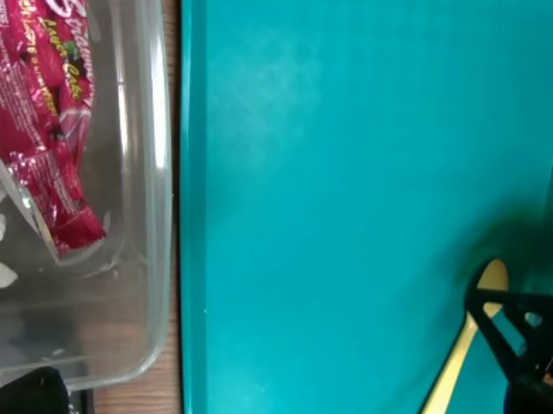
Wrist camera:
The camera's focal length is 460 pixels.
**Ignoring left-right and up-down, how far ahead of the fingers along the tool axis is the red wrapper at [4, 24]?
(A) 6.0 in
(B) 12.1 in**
A

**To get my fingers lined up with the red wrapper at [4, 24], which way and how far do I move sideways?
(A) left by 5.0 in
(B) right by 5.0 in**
A

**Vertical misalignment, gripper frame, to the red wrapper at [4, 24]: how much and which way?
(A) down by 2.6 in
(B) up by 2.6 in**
B

